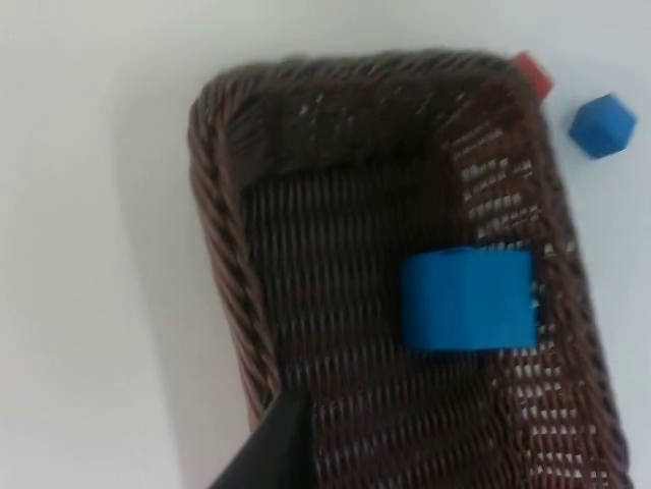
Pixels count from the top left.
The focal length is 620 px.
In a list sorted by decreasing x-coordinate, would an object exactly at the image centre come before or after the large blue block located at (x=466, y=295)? after
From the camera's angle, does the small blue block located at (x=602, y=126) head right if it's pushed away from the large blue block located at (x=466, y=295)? yes
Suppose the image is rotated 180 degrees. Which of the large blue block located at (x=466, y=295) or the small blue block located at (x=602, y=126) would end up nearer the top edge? the large blue block
